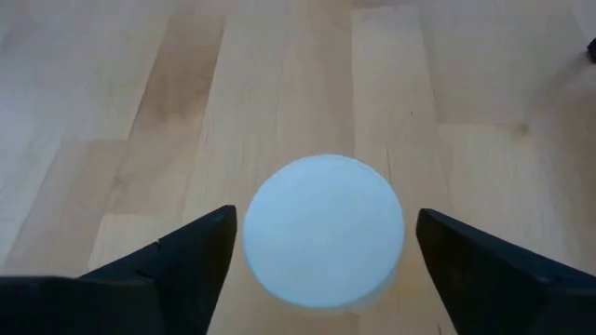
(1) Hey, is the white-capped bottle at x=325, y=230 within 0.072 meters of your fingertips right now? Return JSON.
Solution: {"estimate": true}
